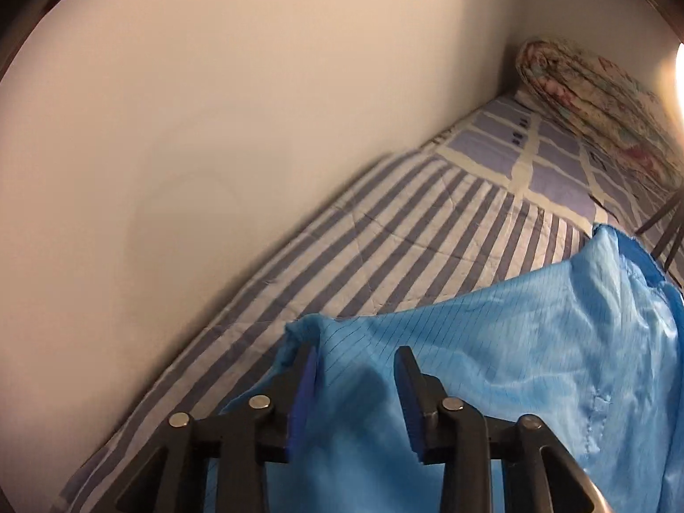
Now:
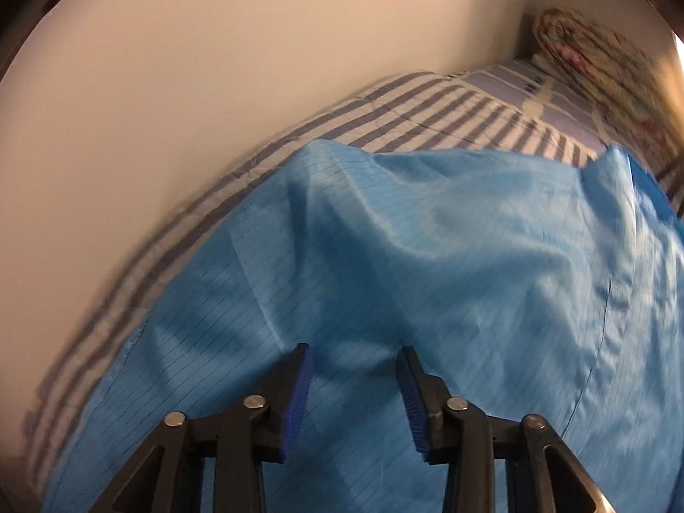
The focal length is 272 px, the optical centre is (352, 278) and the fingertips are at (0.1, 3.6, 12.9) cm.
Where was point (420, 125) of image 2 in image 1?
[406, 240]
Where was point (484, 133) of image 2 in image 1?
[474, 238]
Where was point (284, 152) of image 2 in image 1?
[263, 305]
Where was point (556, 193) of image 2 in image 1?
[545, 317]
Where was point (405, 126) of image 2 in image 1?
[389, 245]
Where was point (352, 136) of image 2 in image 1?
[332, 271]
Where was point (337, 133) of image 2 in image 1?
[317, 268]
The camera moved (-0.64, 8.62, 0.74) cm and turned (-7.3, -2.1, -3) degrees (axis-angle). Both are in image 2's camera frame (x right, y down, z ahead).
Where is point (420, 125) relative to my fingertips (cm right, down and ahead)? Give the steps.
Match in image 1: (406, 240)
Lens distortion: too large to triangulate
Depth by eye ≈ 22.4 cm
Right of the camera ≈ 6.5 cm
Down from the camera ≈ -14.6 cm
From the fingertips = (right, down, depth) - fingertips = (6.5, -14.6, 22.4) - (0.1, 3.6, 12.9) = (6.4, -18.2, 9.5) cm
Would the fingertips close on that exact spot? no
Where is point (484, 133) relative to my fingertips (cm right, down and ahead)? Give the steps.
Match in image 1: (474, 238)
Lens distortion: too large to triangulate
Depth by eye ≈ 22.1 cm
Right of the camera ≈ 13.3 cm
Down from the camera ≈ -14.6 cm
From the fingertips = (right, down, depth) - fingertips = (13.3, -14.6, 22.1) - (0.1, 3.6, 12.9) = (13.2, -18.2, 9.2) cm
Would the fingertips close on that exact spot? no
